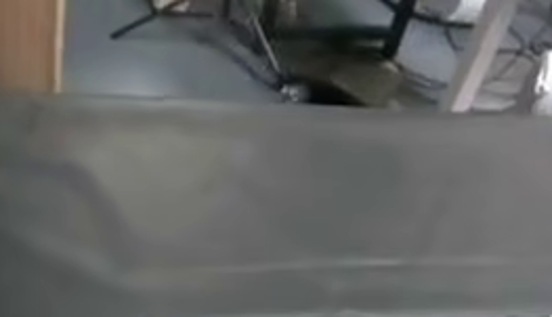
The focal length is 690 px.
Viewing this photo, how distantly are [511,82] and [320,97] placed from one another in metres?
0.773

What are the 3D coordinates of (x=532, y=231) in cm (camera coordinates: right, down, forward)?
(14.3, 4.3, 43.1)

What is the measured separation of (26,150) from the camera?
37.9 cm

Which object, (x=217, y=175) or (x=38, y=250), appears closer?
(x=38, y=250)

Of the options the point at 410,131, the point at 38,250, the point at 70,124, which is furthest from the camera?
the point at 410,131

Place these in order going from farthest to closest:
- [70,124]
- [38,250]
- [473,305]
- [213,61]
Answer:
[213,61] > [70,124] > [473,305] > [38,250]

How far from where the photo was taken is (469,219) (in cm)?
42.6

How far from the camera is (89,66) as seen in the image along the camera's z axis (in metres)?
2.081

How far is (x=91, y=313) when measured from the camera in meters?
0.298

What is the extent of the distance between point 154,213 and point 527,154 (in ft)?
0.885

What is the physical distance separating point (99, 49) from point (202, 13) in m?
0.442

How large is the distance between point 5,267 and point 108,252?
0.051 metres

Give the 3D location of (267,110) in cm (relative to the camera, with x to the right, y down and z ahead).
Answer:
(-0.8, -3.2, 47.4)

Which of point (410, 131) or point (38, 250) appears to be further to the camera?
point (410, 131)

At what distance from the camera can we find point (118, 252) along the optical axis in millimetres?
333

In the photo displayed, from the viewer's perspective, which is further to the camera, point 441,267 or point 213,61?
point 213,61

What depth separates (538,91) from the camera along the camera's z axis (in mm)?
2131

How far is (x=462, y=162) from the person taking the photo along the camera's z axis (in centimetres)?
47.7

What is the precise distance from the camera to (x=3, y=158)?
0.367 meters

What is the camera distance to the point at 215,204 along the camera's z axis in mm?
380

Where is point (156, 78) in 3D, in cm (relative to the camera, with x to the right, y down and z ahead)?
(-37.1, -24.5, 210.8)

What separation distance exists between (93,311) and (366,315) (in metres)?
0.131

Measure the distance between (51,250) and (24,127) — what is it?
0.349 feet
